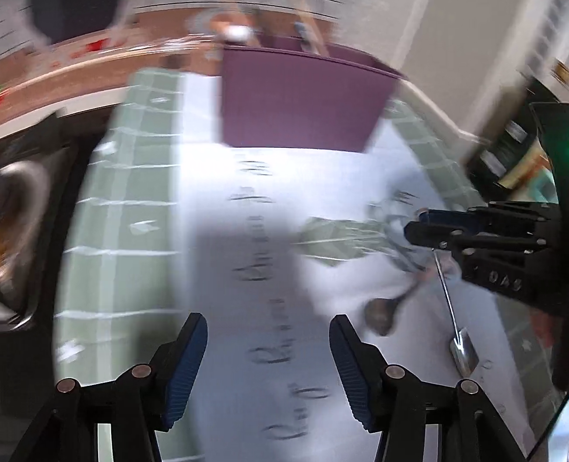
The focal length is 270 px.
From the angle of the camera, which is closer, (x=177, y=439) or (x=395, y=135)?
(x=177, y=439)

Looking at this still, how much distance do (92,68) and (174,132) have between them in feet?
0.723

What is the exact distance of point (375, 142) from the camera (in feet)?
1.079

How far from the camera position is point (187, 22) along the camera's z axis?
0.283m

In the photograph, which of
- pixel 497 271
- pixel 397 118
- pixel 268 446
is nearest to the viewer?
pixel 497 271

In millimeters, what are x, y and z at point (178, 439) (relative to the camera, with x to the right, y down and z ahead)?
(-58, 117, 109)

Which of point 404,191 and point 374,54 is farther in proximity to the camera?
point 374,54

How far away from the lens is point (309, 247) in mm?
211

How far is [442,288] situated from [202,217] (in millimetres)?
220

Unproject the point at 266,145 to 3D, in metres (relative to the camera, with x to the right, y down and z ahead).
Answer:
(-0.018, -0.089, 0.271)

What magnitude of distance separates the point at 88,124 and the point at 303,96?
0.254 meters

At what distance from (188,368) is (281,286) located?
110 mm

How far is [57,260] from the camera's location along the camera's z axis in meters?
0.150

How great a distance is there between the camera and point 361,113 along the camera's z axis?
0.853 feet

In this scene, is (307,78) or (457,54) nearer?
(307,78)

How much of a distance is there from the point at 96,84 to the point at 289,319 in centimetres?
42.6

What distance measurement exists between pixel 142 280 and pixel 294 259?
11.1 cm

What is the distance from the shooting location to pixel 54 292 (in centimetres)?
13.6

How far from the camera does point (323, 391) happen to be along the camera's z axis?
14.8 centimetres

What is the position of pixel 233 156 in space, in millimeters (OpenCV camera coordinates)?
(-50, -73, 255)

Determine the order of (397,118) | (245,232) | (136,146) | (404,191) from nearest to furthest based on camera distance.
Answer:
(245,232) → (136,146) → (404,191) → (397,118)

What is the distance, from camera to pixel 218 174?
0.237 metres

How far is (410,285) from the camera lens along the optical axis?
0.686 ft
